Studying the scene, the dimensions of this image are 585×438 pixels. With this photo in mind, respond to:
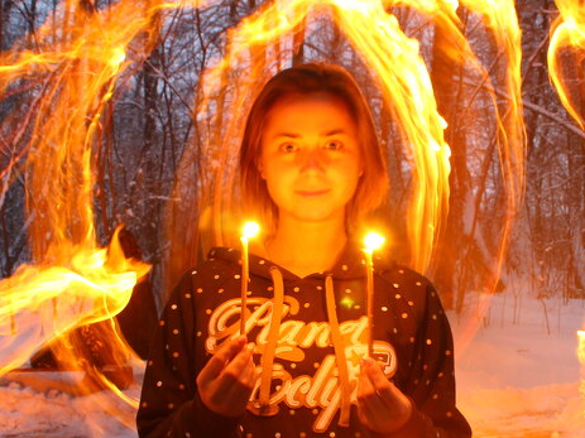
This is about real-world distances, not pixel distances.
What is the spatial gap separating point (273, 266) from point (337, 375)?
280 millimetres

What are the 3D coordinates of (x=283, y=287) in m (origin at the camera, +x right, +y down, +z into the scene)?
(-0.02, 0.15, 2.09)

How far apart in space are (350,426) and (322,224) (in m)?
0.46

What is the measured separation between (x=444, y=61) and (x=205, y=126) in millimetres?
4939

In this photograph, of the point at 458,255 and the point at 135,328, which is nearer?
the point at 135,328

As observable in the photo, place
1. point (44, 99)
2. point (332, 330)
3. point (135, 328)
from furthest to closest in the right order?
point (44, 99), point (135, 328), point (332, 330)

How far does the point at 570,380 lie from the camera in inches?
426

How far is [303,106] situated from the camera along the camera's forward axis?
2.15m

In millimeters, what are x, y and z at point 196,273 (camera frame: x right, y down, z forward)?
(-208, 121, 2149)

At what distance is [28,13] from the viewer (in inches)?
588

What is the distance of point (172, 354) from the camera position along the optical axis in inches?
82.6

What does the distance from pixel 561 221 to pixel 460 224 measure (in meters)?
11.3

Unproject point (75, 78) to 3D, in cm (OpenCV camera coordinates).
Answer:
(-273, -176, 1267)

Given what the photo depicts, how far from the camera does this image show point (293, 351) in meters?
2.01

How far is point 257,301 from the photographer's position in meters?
2.09

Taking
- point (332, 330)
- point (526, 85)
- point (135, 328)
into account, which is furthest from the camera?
point (526, 85)

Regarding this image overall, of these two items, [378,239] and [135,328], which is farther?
[135,328]

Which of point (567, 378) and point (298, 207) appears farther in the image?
point (567, 378)

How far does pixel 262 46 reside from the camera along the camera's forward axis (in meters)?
13.3

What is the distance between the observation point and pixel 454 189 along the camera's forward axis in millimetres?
14081

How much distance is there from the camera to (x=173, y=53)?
2039 centimetres

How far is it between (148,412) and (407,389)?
0.55m

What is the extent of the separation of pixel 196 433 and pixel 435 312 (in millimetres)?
598
